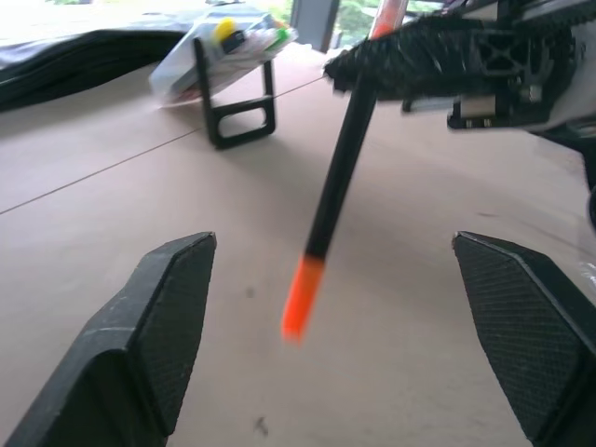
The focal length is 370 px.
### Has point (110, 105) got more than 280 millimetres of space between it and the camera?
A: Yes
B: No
A

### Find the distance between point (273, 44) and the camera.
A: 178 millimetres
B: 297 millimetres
B

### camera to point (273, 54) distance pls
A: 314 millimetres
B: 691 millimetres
A

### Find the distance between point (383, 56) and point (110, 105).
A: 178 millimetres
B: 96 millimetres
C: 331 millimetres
C

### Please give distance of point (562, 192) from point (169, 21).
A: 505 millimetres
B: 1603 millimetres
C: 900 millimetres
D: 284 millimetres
A

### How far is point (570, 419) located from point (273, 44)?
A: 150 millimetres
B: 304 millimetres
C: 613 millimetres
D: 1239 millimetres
B

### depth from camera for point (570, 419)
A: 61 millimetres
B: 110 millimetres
A

